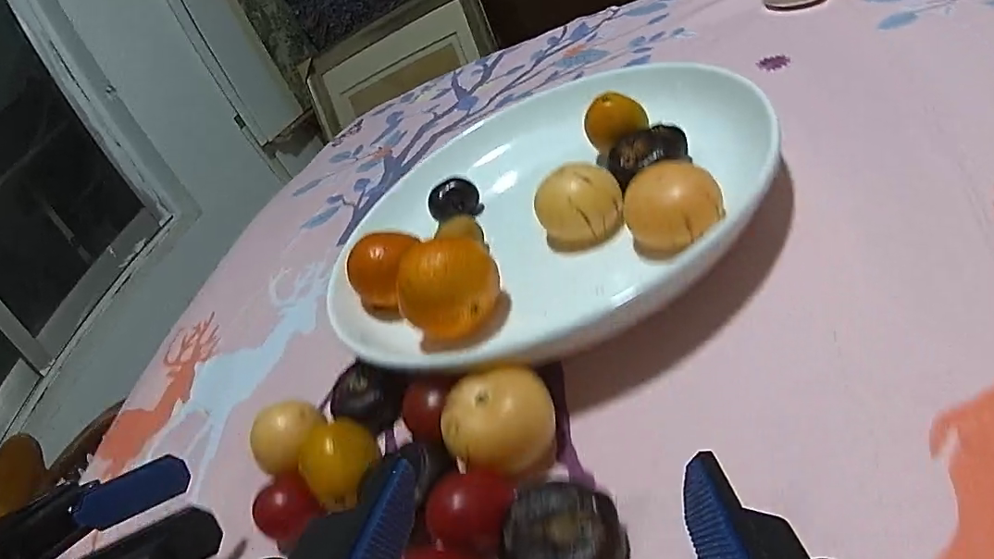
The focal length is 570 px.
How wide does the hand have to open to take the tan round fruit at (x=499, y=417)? 4.0 centimetres
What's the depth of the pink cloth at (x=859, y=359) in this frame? 17.4 centimetres
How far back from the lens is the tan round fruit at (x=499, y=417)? 19.1 centimetres
